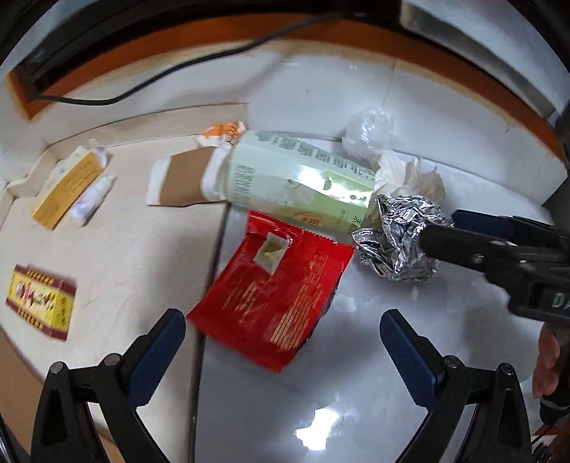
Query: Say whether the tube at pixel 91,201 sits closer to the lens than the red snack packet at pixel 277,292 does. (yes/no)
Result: No.
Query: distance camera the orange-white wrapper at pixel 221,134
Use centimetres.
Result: About 22.3 cm.
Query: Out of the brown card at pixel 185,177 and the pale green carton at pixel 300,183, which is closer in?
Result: The pale green carton.
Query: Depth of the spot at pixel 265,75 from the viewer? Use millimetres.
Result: About 201 mm.
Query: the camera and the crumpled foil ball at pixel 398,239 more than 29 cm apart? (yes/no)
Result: No.
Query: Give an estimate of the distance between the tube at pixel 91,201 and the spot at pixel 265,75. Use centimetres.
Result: About 23.7 cm.
